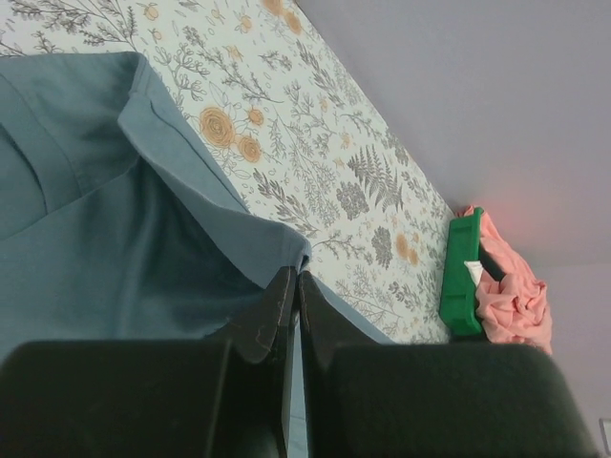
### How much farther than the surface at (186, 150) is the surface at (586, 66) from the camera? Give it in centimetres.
~18.7 cm

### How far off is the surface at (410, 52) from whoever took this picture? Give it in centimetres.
~52.4 cm

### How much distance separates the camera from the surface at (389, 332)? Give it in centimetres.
~52.3 cm

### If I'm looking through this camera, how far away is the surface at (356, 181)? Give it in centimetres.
~51.6 cm

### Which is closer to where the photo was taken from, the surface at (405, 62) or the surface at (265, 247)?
the surface at (265, 247)

